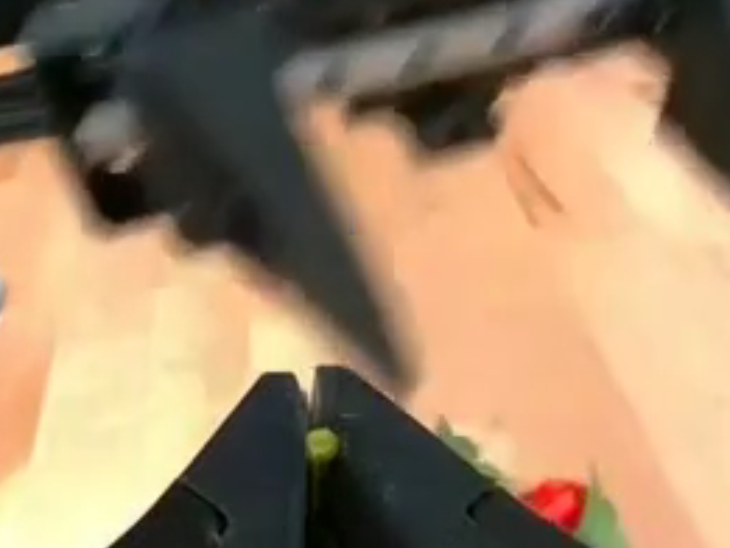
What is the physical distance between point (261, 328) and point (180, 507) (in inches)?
13.47

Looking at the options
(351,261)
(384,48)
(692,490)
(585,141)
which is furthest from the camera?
(585,141)

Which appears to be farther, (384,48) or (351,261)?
(384,48)

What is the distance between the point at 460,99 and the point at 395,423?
140 mm

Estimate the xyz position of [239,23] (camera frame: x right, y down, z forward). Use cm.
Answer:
(-2.4, -4.7, 16.7)

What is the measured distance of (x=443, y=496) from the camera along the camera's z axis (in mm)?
74

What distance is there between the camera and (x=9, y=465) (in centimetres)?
35.3

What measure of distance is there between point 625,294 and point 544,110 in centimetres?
17.0

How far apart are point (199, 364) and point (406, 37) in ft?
0.764

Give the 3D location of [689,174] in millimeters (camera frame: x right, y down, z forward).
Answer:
(158, -50, 478)

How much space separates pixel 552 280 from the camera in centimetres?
42.2

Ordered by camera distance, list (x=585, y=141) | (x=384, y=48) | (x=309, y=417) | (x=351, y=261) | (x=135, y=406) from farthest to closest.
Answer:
(x=585, y=141)
(x=135, y=406)
(x=384, y=48)
(x=351, y=261)
(x=309, y=417)

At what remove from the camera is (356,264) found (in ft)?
0.514

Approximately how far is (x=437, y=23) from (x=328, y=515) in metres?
0.135

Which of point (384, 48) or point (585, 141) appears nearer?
point (384, 48)

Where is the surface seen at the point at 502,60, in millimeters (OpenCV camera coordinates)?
(29, -48, 207)

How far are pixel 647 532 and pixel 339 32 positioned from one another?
206 millimetres

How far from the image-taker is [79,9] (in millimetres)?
176

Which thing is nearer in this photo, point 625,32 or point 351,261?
point 351,261

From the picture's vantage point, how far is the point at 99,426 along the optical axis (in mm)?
368

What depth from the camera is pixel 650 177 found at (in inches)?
18.93

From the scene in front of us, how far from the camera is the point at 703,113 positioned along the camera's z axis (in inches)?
8.23

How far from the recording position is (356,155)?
20.56 inches
